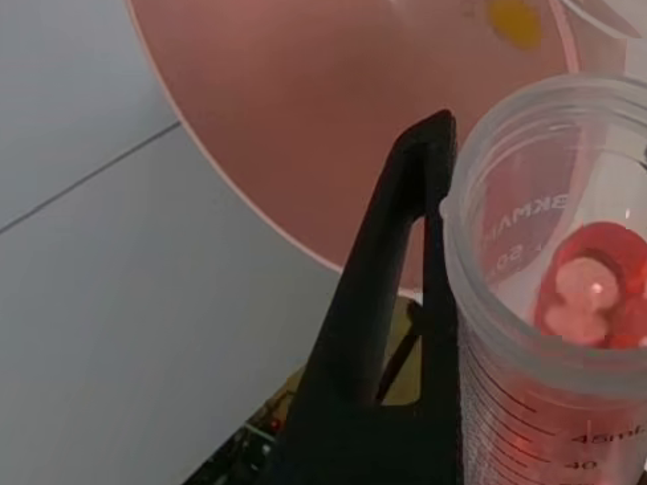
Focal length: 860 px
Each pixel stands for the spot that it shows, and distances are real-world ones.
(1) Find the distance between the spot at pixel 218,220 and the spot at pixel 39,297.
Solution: 0.126 m
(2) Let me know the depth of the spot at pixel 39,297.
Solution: 0.451 m
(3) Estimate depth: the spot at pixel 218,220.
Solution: 0.546 m
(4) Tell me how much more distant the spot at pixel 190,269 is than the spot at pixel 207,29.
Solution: 0.283 m
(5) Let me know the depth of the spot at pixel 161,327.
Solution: 0.573 m
